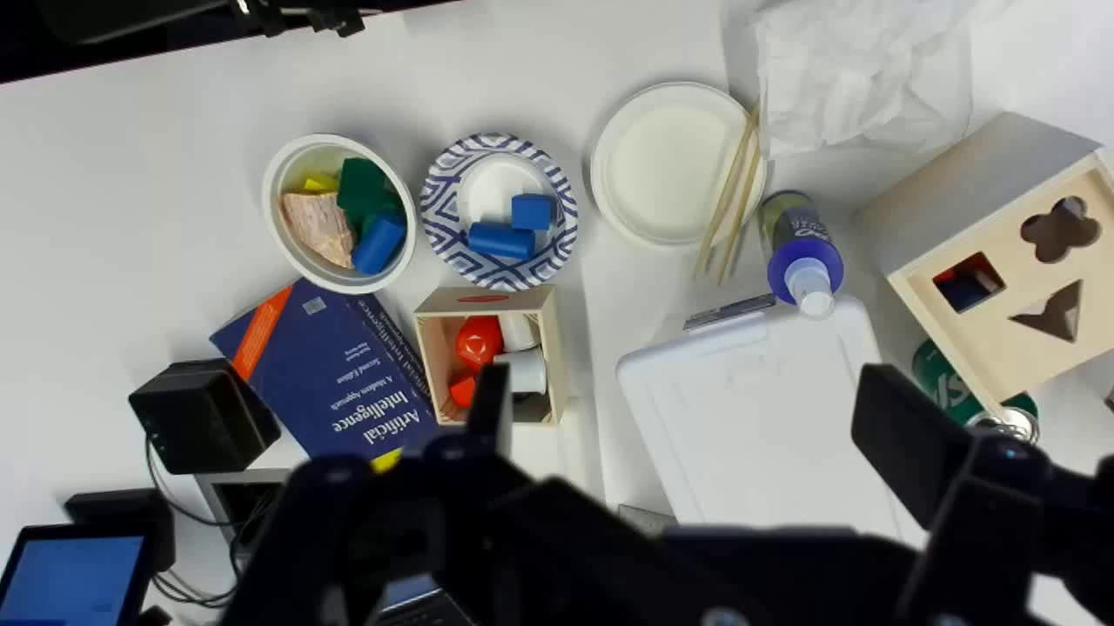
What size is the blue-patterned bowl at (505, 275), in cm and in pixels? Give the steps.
Physical span ≈ 15.1 cm
Edges: (436, 160), (565, 262)
Span in the image = √((565 - 436)² + (262 - 160)²) = 164 px
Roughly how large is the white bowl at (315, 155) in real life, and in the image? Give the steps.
Physical span ≈ 15.4 cm
Edges: (278, 152), (399, 274)
Span in the image = √((399 - 278)² + (274 - 152)²) = 172 px
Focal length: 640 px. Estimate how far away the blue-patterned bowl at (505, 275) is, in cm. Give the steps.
Depth = focal length · physical span / span in the image = 640 · 15.1 / 164 = 58.9 cm
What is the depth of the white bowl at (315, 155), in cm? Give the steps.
Depth = focal length · physical span / span in the image = 640 · 15.4 / 172 = 57.3 cm
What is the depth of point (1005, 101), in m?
0.506
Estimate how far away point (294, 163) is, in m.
0.592
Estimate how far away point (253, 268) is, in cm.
71.2
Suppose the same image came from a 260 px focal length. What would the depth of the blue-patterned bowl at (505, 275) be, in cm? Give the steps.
Depth = focal length · physical span / span in the image = 260 · 15.1 / 164 = 23.9 cm
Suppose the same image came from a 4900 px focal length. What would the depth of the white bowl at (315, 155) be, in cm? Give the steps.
Depth = focal length · physical span / span in the image = 4900 · 15.4 / 172 = 438.7 cm
